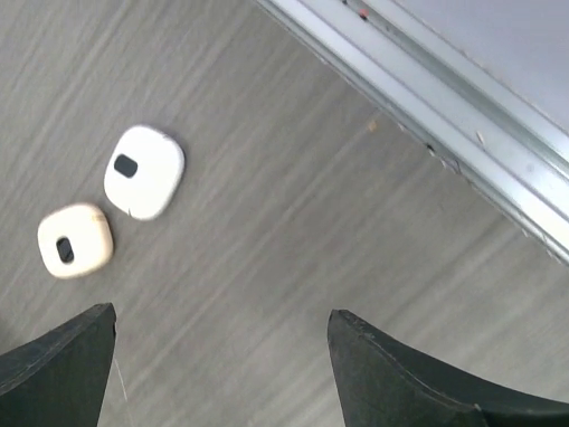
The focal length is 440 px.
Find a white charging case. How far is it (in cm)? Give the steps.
Pixel: (73, 235)
Opposite edges: (40, 252), (109, 229)
Size in pixels = √((109 − 40)² + (252 − 229)²) = 73 px
Actual size ≈ 5.0 cm
Distance = focal length × actual size ÷ size in pixels = 440 × 5.0 ÷ 73 = 30.1 cm
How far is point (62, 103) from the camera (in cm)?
30.8
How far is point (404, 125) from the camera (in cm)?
22.8
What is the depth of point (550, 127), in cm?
19.7
